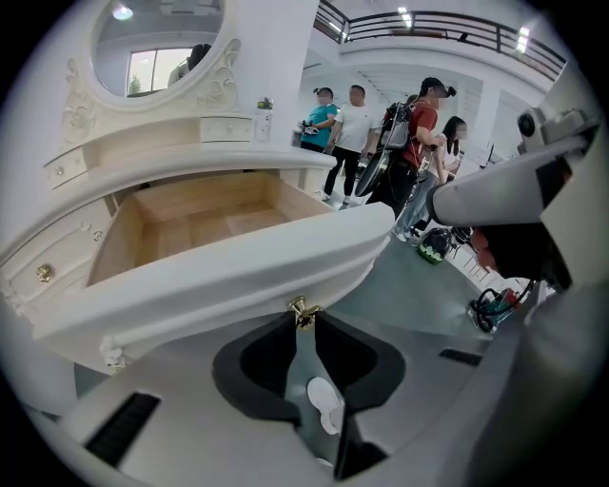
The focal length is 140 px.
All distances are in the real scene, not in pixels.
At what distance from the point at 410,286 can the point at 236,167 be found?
1.41m

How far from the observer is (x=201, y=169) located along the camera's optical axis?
17.6cm

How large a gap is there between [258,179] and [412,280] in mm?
1427

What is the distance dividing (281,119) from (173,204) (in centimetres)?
62.4

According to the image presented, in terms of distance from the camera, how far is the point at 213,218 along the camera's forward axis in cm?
26.3

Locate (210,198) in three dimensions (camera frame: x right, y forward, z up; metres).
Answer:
(-0.210, 0.279, 0.103)

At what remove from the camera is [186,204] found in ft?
0.81

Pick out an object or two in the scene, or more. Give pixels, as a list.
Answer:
- small gold knob (303,313)

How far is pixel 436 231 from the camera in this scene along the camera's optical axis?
4.081 ft

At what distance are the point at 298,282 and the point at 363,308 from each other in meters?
0.92

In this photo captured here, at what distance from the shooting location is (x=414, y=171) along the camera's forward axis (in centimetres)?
62.8

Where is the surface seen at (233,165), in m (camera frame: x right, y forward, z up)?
(-0.114, 0.198, 0.127)

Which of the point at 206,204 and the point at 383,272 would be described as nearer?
the point at 206,204

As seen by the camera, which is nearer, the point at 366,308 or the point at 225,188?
the point at 225,188

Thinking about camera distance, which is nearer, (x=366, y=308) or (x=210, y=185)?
(x=210, y=185)

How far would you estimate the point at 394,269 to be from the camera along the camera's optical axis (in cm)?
118.2

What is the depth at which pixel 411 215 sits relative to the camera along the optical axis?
1.52m

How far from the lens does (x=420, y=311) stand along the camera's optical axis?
2.817 feet
